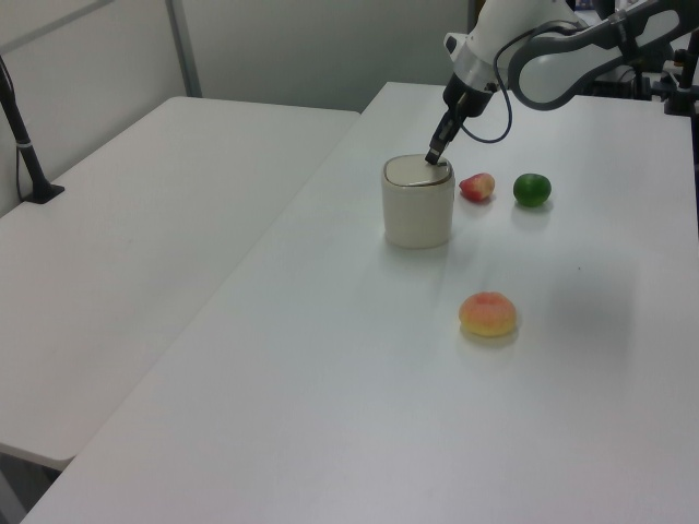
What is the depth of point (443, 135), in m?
1.11
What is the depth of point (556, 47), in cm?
89.4
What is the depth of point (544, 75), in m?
0.91
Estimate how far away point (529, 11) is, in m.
0.95
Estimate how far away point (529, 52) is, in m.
0.91
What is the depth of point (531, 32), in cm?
98.4
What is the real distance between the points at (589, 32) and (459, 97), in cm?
24.6
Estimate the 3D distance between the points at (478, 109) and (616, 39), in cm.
26.7
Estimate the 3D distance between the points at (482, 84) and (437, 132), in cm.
10.9
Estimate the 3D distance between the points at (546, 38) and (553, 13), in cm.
6.9
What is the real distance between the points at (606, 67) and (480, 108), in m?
0.24
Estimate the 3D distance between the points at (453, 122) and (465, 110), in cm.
2.9
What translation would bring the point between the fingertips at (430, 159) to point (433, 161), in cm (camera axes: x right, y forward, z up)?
0.2, -1.6, -0.4
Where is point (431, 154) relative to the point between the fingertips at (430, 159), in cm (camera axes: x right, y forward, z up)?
-0.1, -2.4, 0.6
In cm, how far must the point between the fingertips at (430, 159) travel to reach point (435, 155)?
2.6
